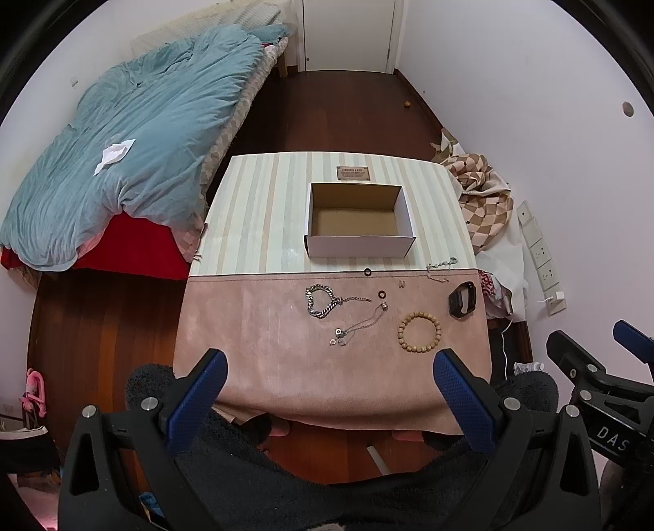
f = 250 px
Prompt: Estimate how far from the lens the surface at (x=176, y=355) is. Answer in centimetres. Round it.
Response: 37 centimetres.

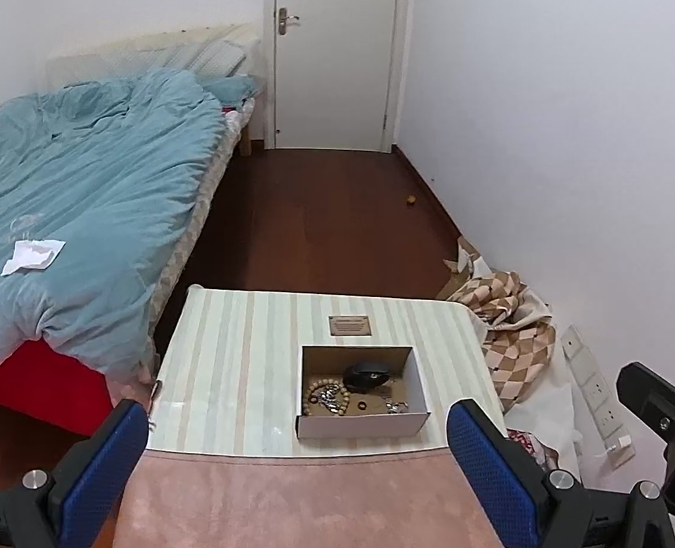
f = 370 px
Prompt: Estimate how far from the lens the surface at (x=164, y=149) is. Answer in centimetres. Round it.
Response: 94 centimetres.

